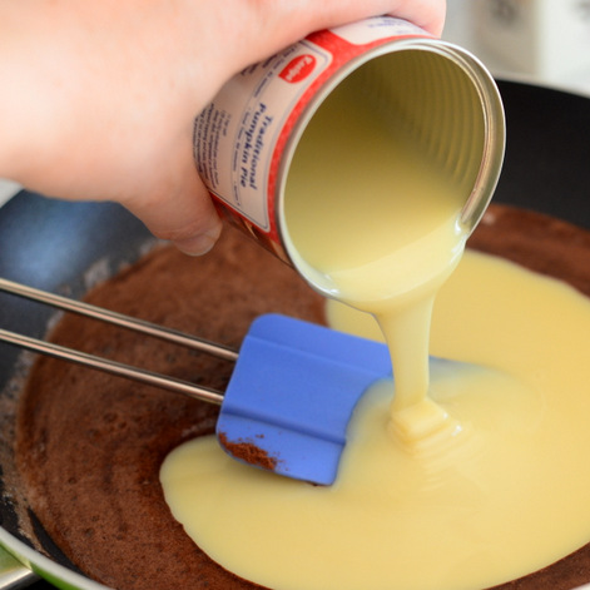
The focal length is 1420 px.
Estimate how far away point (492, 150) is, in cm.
45.3
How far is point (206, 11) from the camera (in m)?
0.400
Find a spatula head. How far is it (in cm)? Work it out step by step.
Location: (296, 396)
Edges: (249, 464), (341, 332)
Apparent span = sqrt((341 - 249)^2 + (464 - 332)^2) = 161 px
Physical span: about 5.6 cm
Distance from the camera = focal length * physical span / apparent span = 1420 * 5.6 / 161 = 49.4 cm
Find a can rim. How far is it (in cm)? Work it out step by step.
Location: (486, 112)
Edges: (276, 172), (501, 102)
Apparent span = sqrt((501 - 276)^2 + (172 - 102)^2) = 236 px
Physical span: about 7.3 cm
Distance from the camera = focal length * physical span / apparent span = 1420 * 7.3 / 236 = 43.9 cm
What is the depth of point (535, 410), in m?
0.518
